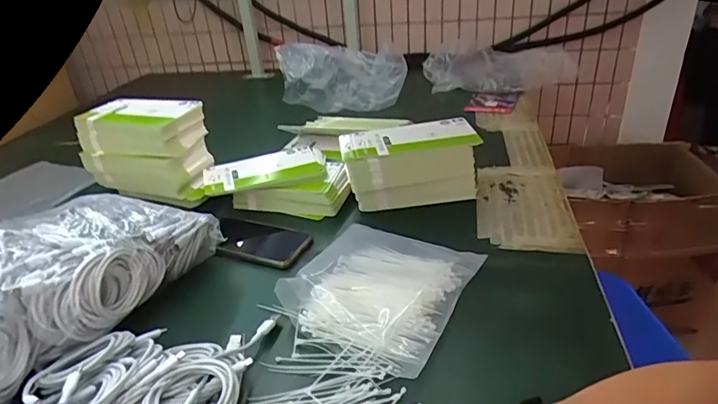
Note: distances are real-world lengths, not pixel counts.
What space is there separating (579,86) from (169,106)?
2.907ft

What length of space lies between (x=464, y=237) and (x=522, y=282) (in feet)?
0.348

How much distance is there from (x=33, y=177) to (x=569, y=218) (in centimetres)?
86.4

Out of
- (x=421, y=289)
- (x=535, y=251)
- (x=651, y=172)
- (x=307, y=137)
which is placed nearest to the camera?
(x=421, y=289)

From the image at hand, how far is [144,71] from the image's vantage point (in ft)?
4.612

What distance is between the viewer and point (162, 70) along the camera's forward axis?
55.11 inches

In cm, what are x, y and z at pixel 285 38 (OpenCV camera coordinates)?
(-19.8, -44.2, 127.6)

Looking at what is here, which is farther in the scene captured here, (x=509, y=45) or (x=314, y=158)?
(x=509, y=45)

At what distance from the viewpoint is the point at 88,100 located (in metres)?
1.410

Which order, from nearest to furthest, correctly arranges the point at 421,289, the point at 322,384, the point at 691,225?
the point at 322,384 → the point at 421,289 → the point at 691,225

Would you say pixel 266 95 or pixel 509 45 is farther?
pixel 266 95

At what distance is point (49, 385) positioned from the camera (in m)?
0.422

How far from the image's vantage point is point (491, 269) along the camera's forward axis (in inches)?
22.59

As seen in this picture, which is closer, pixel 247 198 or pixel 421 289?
pixel 421 289

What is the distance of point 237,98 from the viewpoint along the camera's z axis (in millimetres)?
1335

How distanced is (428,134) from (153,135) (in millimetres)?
386

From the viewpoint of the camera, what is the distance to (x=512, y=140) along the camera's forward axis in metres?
0.801

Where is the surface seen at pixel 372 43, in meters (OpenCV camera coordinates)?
(0.037, -0.450, 1.340)

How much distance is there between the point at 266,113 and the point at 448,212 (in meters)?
0.777

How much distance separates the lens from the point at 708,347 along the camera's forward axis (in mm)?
1321

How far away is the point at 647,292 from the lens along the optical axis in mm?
1225

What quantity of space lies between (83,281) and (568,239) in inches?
21.61

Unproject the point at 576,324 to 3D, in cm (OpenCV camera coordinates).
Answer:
(23.9, 13.5, 52.0)
